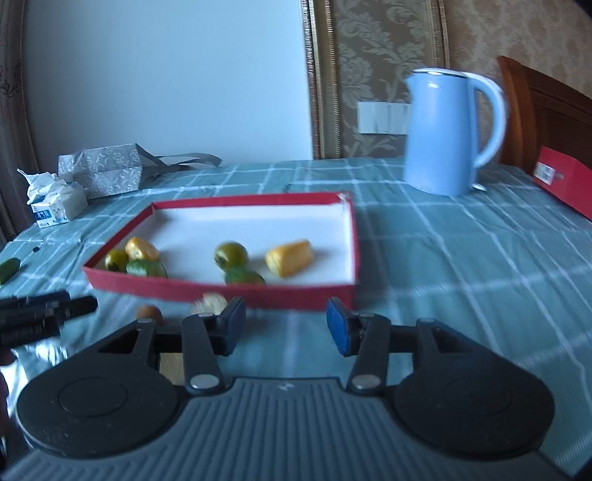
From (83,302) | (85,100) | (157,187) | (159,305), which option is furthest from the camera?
(85,100)

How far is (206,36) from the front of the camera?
0.634 meters

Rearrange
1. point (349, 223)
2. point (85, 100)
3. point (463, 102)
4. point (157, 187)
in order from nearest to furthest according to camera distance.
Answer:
point (349, 223), point (463, 102), point (157, 187), point (85, 100)

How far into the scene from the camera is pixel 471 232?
325mm

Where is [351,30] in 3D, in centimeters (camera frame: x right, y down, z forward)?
(17.2, -53.6, 56.3)

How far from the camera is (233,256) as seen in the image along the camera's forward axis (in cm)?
28.1

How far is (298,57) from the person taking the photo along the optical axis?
63.7 cm

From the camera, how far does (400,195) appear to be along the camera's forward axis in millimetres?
447

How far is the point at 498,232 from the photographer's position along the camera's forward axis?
315 mm

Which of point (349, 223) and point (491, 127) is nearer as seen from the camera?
point (349, 223)

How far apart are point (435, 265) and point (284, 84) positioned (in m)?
0.626

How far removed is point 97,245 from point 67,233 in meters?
0.145

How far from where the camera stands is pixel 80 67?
68.3 centimetres

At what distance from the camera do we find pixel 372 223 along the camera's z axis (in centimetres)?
36.8

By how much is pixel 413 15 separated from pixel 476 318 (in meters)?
0.769

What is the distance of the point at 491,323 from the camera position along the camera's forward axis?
0.192 meters

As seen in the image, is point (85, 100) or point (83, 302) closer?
point (83, 302)

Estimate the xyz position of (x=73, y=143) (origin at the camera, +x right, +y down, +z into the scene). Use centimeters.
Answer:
(-86.3, -37.3, 83.3)

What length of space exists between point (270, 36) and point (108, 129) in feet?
2.128

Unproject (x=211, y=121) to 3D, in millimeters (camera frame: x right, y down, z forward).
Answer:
(-223, -338, 758)

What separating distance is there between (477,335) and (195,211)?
15.86 inches

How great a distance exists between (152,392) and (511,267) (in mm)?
362

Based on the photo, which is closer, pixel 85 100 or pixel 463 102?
pixel 463 102
